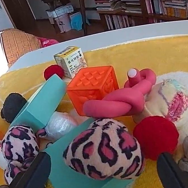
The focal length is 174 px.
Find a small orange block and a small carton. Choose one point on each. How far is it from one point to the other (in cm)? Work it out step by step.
Small orange block: at (92, 88), depth ~ 21.6 cm
Small carton: at (69, 59), depth ~ 32.7 cm
Offset in the image plane ~ 8.8 cm
Depth offset = 32.7 - 21.6 = 11.1 cm
Straight-line distance = sqrt(offset in the image plane**2 + depth offset**2) = sqrt(8.8**2 + 11.1**2) = 14.2 cm
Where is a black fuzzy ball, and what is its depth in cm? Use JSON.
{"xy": [11, 106], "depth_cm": 26.7}
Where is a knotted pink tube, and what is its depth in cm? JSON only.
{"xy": [123, 99], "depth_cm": 17.7}
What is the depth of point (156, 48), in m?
0.347
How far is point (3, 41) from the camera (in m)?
1.205
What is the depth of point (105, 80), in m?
0.223
